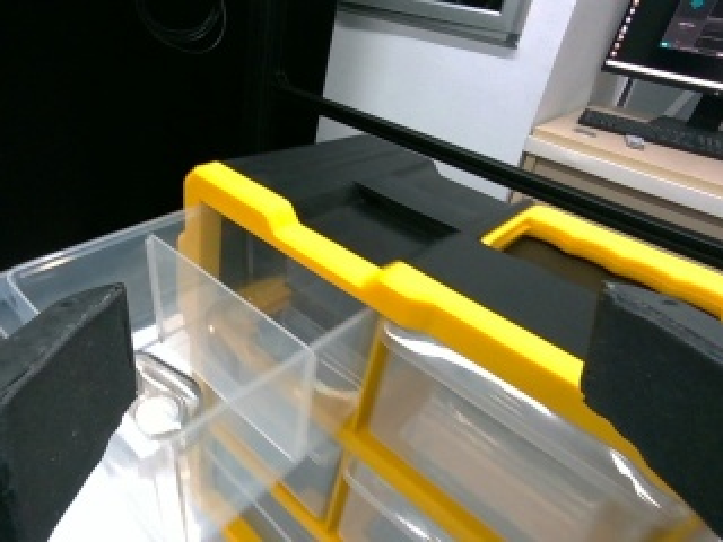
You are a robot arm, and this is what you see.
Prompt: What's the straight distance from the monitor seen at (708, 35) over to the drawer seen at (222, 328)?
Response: Approximately 62.6 inches.

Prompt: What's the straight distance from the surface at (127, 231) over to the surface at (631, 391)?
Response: Approximately 8.4 inches.

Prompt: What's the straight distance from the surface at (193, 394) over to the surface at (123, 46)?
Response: Approximately 49.4 inches.

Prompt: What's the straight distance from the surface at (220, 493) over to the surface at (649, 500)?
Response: Approximately 5.8 inches.

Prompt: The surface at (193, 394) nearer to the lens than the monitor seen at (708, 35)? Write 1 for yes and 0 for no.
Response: 1

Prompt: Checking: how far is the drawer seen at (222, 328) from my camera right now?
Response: Approximately 8.8 inches.

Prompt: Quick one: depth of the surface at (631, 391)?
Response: Approximately 3.5 inches.

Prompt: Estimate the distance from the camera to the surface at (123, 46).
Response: Approximately 47.1 inches.

